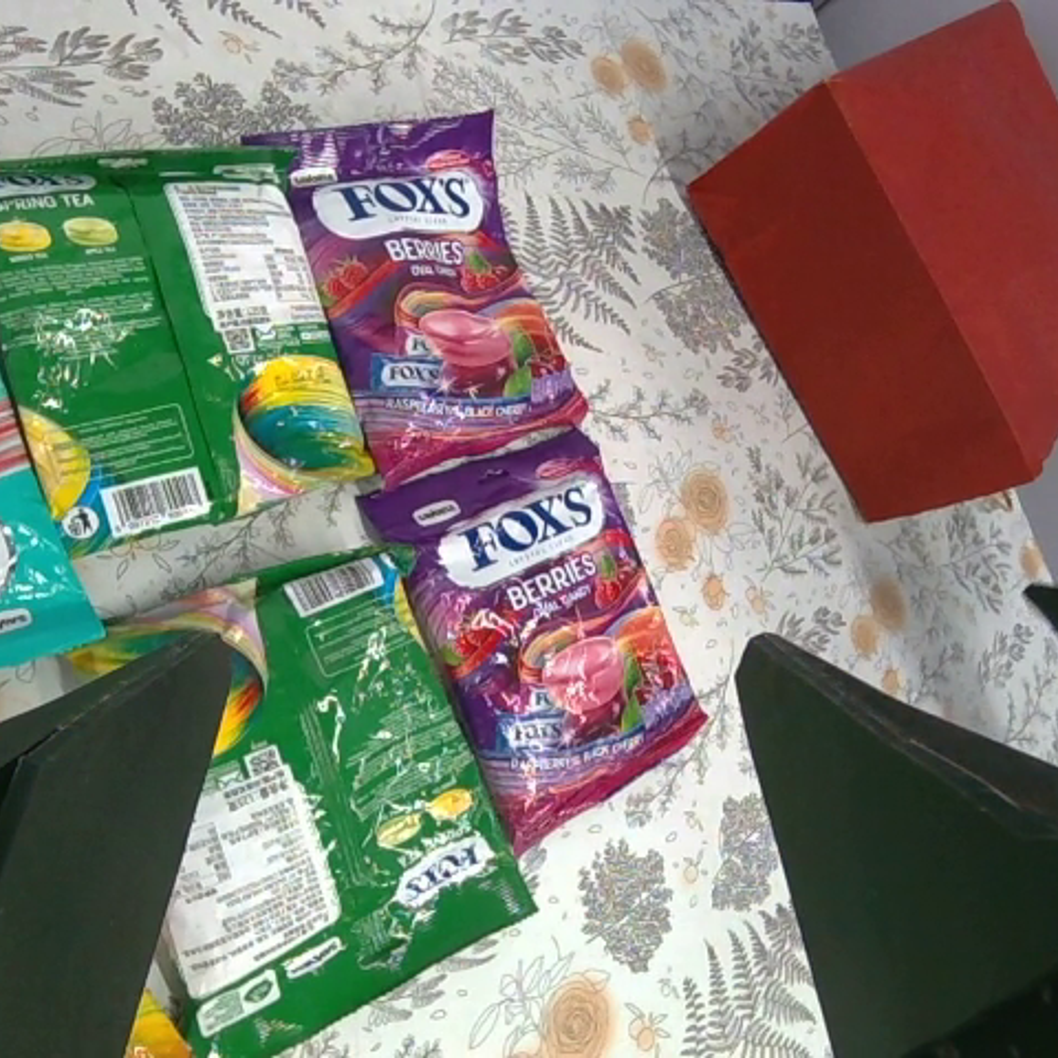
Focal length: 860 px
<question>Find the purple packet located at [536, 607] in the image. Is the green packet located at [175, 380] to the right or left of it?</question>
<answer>left</answer>
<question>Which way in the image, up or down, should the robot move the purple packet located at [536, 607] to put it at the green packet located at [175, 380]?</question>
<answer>up</answer>
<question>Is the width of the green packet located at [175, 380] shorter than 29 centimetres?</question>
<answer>Yes.</answer>
